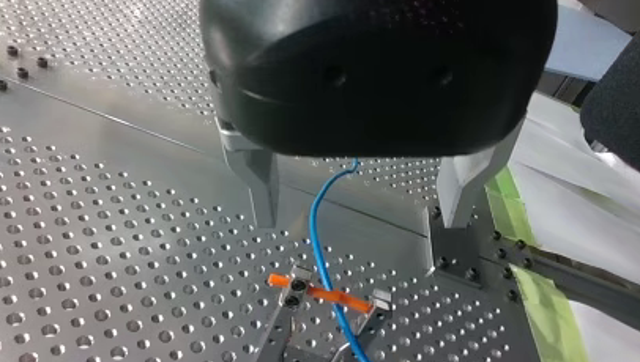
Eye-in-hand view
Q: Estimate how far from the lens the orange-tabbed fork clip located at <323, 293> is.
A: about 142 millimetres
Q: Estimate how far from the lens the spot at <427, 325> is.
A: about 377 millimetres
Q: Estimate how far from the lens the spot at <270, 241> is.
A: about 391 millimetres
